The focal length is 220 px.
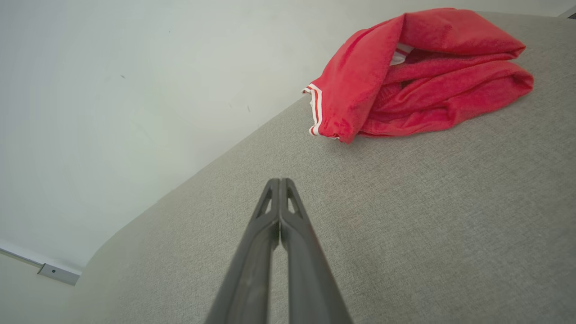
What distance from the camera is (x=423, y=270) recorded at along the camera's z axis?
0.477ft

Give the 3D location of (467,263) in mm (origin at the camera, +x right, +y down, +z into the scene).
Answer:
(114, 64, 135)

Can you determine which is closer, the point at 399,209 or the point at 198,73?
the point at 399,209

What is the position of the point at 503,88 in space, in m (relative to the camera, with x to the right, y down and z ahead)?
(0.179, -0.060, 0.174)

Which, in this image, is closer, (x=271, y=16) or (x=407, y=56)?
(x=407, y=56)

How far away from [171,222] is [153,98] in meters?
0.33

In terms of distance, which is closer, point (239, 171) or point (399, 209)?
point (399, 209)

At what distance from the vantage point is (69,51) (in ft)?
1.48

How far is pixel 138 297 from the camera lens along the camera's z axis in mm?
294

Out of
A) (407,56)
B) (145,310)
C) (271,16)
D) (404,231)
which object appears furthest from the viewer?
(271,16)

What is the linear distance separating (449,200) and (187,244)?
303 mm

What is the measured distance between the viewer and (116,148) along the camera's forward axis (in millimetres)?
600

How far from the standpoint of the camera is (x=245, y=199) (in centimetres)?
29.0

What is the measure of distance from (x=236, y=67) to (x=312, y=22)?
19.8 centimetres

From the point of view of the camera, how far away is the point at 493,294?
12.0 centimetres

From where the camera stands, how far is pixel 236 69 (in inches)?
20.52

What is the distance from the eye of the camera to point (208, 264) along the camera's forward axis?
25.4 centimetres

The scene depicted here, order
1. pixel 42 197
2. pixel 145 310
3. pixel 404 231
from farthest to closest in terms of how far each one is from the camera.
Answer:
1. pixel 42 197
2. pixel 145 310
3. pixel 404 231

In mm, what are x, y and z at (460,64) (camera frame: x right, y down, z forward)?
(152, -85, 187)

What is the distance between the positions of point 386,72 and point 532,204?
0.14 m

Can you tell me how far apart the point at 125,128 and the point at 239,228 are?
1.660 feet

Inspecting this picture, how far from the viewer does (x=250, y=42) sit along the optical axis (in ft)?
1.62

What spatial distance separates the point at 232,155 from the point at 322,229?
0.26 m
